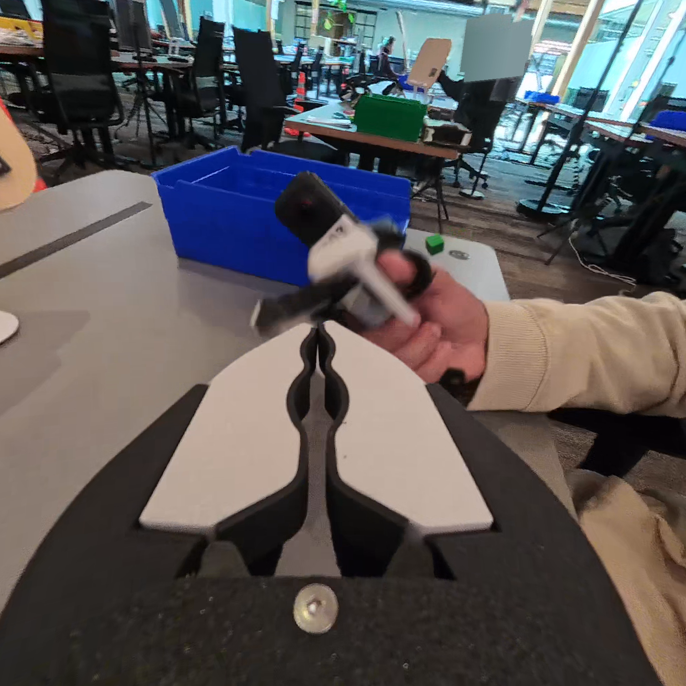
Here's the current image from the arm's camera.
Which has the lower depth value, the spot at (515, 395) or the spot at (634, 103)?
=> the spot at (515, 395)
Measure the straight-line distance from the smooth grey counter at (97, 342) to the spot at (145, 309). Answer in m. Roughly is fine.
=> about 0.06 meters
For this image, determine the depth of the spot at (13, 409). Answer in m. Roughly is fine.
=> about 0.26 meters
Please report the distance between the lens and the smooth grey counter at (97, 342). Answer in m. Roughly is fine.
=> about 0.33 meters
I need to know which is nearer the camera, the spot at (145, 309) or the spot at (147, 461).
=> the spot at (147, 461)
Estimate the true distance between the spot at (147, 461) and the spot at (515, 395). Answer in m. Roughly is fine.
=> about 0.30 meters
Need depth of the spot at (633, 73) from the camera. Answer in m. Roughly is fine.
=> about 4.74 meters
